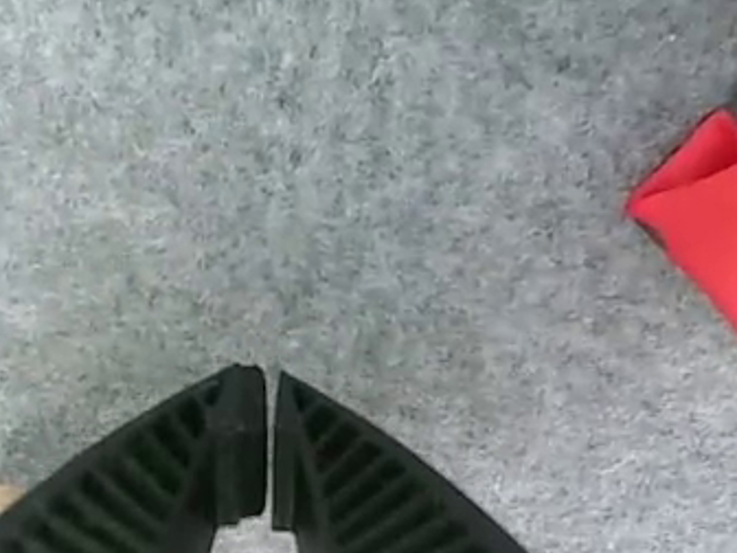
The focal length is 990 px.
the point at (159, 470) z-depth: 0.11 metres
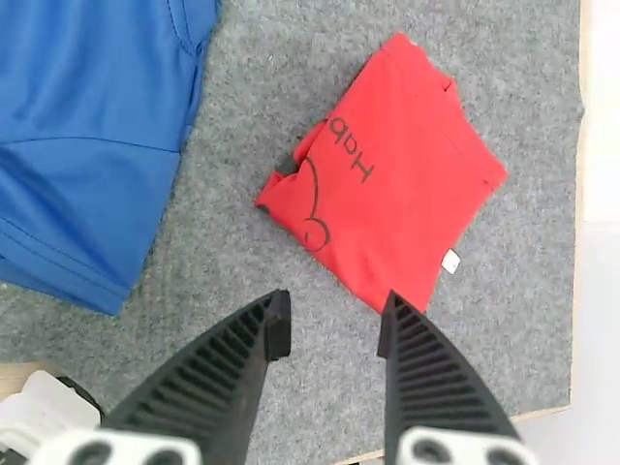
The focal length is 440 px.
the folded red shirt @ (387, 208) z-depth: 0.31 metres
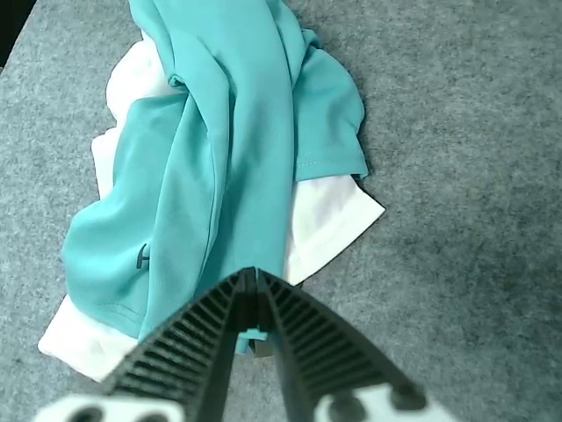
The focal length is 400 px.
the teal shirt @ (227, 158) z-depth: 0.23 metres
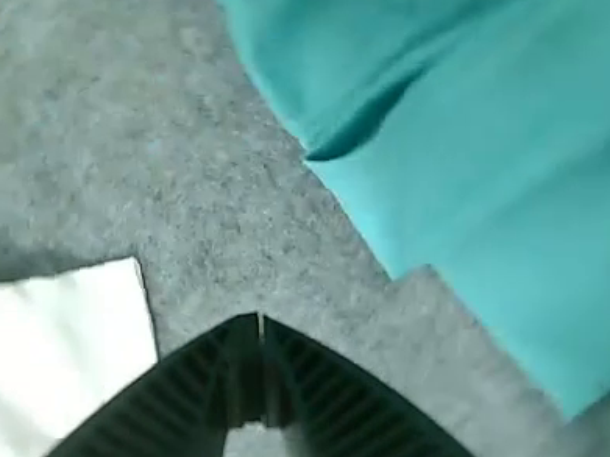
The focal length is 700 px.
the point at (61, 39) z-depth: 0.25 metres
